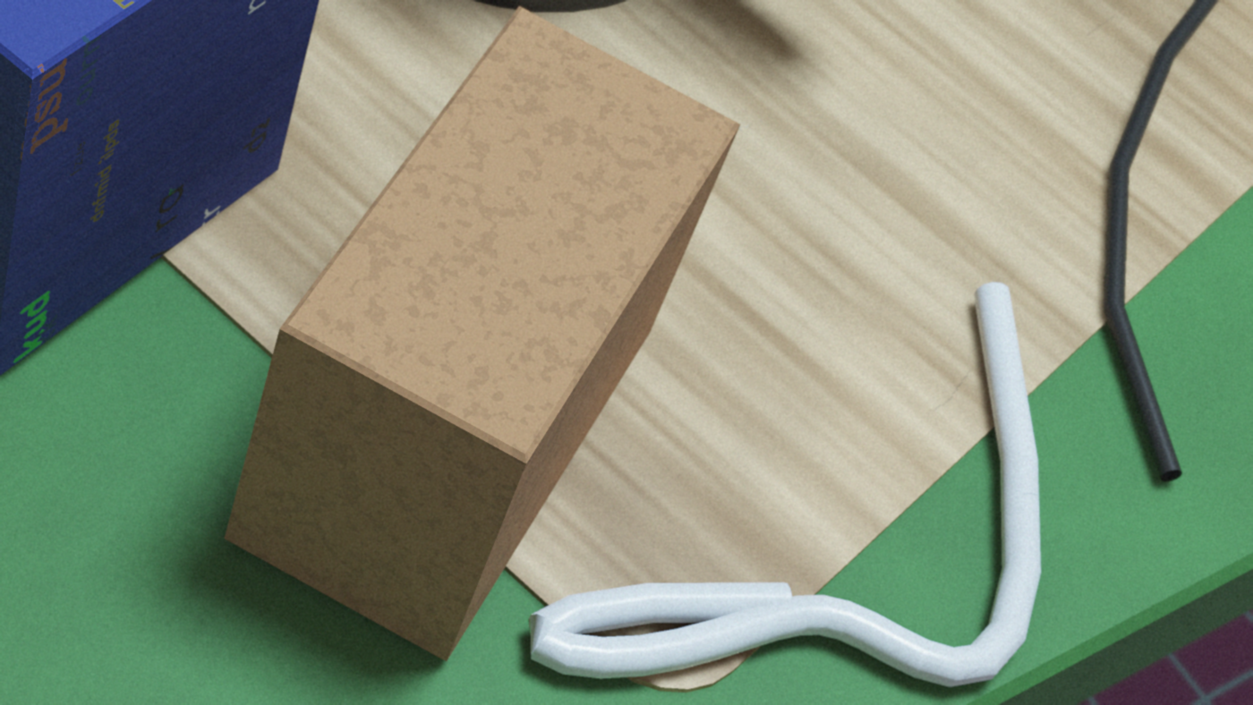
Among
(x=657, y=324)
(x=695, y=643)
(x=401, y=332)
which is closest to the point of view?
(x=401, y=332)

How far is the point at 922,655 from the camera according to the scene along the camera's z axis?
452 mm

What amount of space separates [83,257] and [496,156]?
69 mm

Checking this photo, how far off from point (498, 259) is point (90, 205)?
6.6cm

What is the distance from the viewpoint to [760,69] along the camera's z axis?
1.731 ft

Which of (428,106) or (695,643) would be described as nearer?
(695,643)

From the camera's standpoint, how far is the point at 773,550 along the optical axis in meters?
0.464

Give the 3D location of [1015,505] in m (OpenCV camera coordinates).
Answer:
(0.065, 0.026, 0.475)

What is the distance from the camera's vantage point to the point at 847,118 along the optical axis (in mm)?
526

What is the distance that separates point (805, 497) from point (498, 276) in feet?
0.283

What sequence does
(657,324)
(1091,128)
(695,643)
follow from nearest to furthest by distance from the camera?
(695,643), (657,324), (1091,128)

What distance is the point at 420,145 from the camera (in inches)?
16.55

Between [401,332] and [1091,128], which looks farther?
[1091,128]

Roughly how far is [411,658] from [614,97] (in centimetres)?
9.2

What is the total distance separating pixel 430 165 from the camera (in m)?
0.418

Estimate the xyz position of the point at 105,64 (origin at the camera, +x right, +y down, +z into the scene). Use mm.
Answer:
(-74, -41, 403)

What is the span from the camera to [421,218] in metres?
0.412

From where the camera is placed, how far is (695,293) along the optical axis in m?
0.492

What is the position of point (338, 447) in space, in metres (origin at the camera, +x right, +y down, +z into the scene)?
(-0.041, 0.014, 0.409)

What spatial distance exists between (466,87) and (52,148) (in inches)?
2.49

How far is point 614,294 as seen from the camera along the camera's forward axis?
0.413 m

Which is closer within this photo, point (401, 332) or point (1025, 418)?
point (401, 332)

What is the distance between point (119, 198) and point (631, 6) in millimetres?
127
